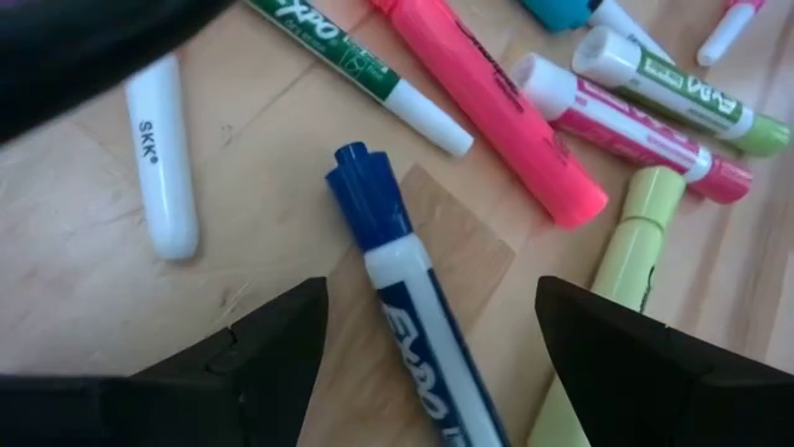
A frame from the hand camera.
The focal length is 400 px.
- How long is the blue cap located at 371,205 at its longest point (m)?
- close to 0.03 m
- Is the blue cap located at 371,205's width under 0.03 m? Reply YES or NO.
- YES.
